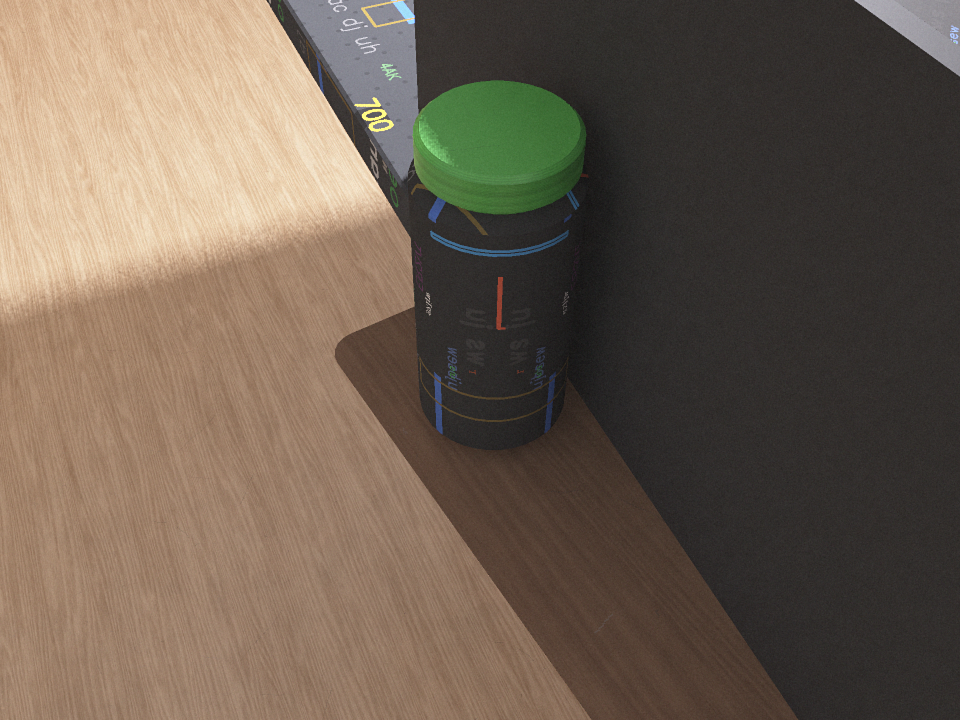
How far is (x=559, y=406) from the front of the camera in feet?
1.32

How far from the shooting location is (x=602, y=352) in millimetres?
388

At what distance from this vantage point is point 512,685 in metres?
1.26

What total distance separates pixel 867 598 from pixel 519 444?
0.16 meters

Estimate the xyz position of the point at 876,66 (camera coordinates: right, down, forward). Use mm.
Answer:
(83, -62, 210)

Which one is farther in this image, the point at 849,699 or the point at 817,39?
the point at 849,699

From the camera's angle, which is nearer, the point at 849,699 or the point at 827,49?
the point at 827,49

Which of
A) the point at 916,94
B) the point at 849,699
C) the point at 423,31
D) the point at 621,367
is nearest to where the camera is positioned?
the point at 916,94

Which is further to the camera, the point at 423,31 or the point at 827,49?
the point at 423,31

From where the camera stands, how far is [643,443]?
0.38 meters

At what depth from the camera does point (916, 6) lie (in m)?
0.43

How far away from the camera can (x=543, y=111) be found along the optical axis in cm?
32.5

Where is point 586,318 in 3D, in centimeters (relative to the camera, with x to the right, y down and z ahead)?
(4.2, -1.6, 39.3)

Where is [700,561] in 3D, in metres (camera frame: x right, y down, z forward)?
(0.080, 0.073, 0.364)

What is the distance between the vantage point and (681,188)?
29.7cm

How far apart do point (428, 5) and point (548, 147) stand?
172 millimetres

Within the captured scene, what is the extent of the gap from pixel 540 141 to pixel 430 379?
0.361 feet

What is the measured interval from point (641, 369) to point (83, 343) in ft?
4.84

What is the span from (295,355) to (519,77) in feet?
4.26

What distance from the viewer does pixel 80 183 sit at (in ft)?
6.34

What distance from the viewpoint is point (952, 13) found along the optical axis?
432 mm

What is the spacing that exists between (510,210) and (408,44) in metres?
0.34

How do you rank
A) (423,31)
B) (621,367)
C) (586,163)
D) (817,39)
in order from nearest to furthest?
(817,39), (586,163), (621,367), (423,31)
